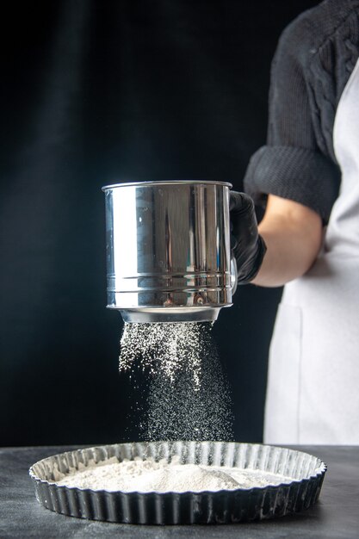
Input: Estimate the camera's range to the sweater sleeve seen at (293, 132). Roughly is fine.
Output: 1.7m
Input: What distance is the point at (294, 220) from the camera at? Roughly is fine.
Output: 1.7m
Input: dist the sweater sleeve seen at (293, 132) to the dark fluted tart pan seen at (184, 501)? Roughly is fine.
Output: 0.7m
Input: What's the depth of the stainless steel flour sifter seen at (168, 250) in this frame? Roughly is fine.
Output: 1.1m
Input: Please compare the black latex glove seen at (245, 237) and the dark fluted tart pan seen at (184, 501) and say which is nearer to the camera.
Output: The dark fluted tart pan
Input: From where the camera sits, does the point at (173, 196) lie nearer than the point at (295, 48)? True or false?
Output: True
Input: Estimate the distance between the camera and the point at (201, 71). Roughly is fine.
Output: 1.9m
